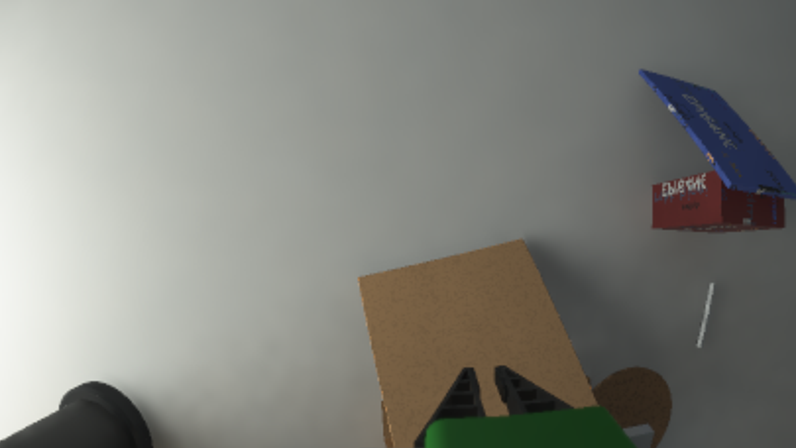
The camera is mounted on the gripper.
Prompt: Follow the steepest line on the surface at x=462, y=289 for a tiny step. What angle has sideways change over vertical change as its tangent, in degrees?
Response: 54°

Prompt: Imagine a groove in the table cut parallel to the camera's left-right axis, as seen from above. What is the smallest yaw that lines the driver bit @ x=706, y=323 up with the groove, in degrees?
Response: 76°

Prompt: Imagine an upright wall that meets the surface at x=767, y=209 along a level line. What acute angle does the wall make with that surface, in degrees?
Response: 90°

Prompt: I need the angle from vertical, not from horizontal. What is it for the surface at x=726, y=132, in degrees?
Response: 51°

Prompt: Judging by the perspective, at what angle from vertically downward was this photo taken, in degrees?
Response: 5°

